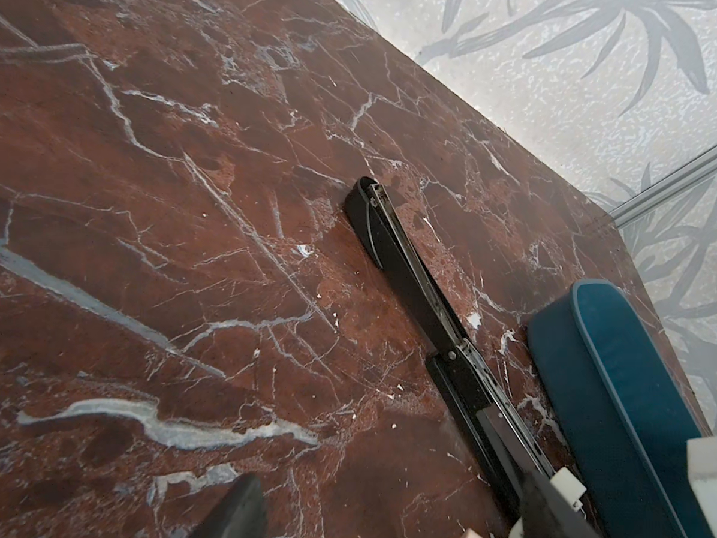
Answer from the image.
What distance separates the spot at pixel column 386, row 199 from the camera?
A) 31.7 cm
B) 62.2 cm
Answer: A
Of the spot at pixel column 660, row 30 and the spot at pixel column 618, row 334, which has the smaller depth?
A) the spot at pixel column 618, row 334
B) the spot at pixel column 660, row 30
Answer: A
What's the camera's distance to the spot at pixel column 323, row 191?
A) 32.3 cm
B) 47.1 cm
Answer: A
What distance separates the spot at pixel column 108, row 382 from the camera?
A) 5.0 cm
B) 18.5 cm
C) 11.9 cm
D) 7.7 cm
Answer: B
